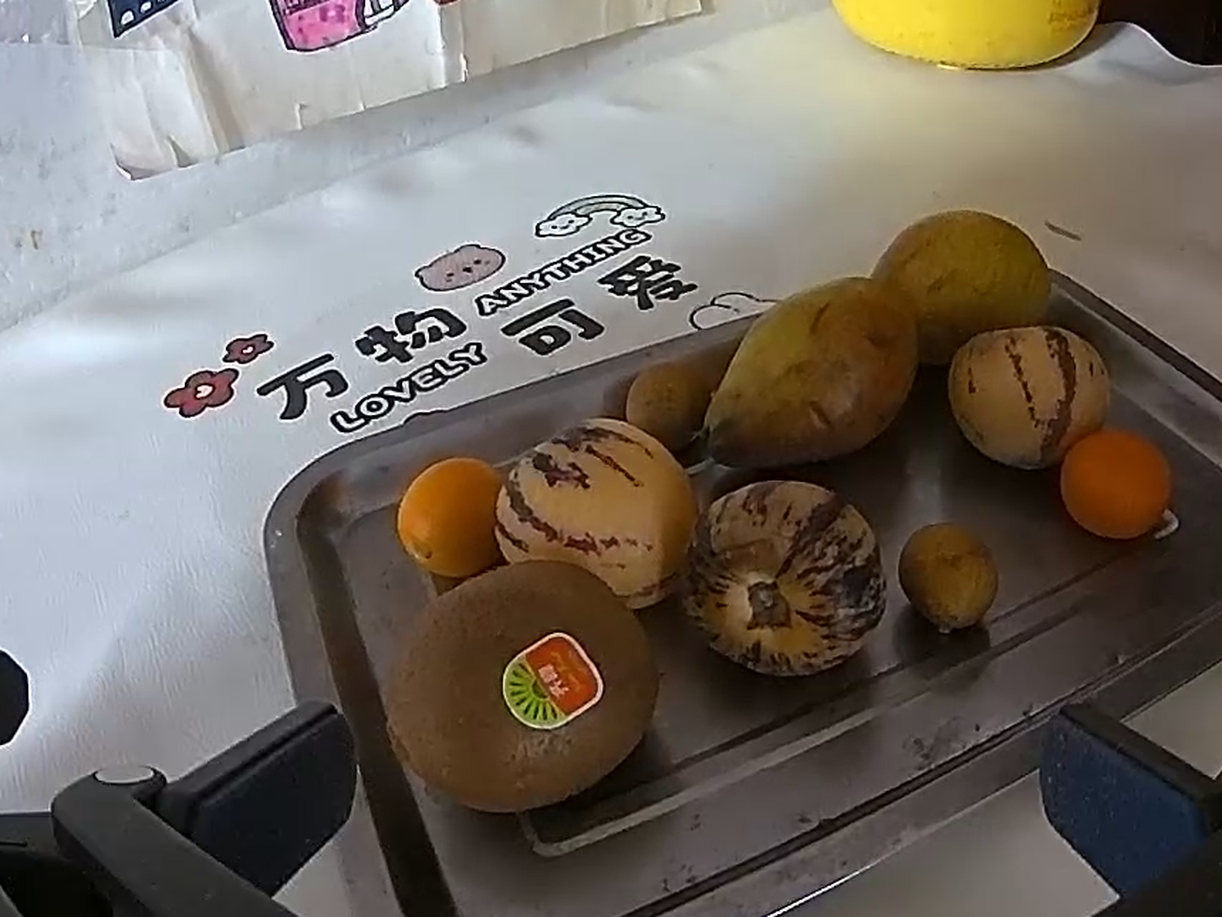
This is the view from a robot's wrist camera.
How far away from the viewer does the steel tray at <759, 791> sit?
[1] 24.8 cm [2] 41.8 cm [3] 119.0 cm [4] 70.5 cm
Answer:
1
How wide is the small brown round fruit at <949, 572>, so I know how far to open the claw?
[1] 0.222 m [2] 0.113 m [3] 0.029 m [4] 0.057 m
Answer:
3
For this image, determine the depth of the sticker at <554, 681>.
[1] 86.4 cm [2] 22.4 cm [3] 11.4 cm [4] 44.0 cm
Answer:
2
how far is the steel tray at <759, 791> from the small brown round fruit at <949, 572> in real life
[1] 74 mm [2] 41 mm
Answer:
1
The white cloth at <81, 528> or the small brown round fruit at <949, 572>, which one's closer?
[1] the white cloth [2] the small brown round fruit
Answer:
2
